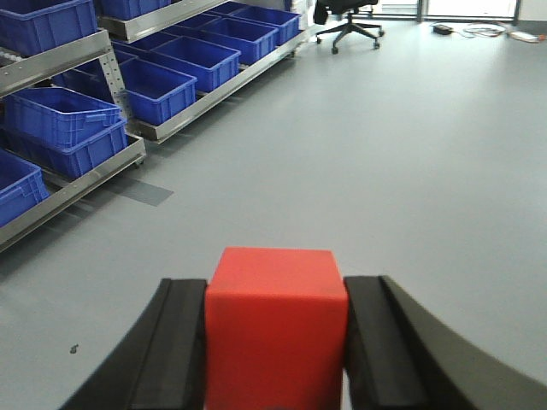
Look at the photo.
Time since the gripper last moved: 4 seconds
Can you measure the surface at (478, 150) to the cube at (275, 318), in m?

2.2 metres

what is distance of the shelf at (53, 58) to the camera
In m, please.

1.5 metres

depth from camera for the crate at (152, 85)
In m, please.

2.4 metres

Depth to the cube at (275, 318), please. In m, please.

0.1 metres

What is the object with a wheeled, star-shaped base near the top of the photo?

An office chair

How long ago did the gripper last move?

The gripper last moved 4 seconds ago.

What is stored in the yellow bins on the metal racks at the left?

The bins on the metal racks are blue, not yellow, and the ones that can be seen into look empty.

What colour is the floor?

Light grey

